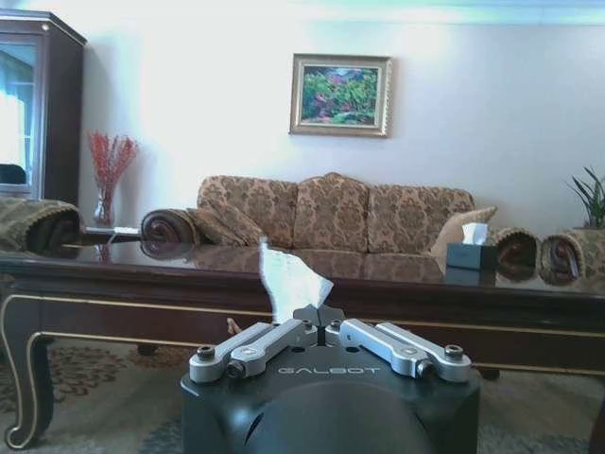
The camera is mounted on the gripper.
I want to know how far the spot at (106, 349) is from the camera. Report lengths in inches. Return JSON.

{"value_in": 65.7}

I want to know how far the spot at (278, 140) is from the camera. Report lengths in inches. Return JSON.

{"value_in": 121.2}

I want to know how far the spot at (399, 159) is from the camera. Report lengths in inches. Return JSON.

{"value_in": 118.6}

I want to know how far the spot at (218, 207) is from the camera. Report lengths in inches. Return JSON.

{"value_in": 92.1}

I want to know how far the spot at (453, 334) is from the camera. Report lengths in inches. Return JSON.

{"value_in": 35.6}

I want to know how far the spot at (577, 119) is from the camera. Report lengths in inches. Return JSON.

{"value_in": 114.7}

